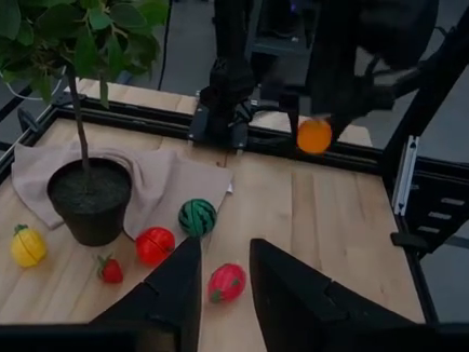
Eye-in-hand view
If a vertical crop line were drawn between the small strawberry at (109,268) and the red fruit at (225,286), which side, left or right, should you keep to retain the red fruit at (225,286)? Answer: right
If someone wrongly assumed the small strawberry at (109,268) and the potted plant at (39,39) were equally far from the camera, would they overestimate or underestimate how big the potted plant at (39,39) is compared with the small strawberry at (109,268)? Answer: overestimate
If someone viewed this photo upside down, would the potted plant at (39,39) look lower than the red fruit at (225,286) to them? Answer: yes
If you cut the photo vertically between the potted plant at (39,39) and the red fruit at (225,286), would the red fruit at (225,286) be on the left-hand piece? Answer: no
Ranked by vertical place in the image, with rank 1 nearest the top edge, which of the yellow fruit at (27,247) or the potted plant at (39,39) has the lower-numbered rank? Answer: the potted plant
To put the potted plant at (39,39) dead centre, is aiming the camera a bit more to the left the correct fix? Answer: yes
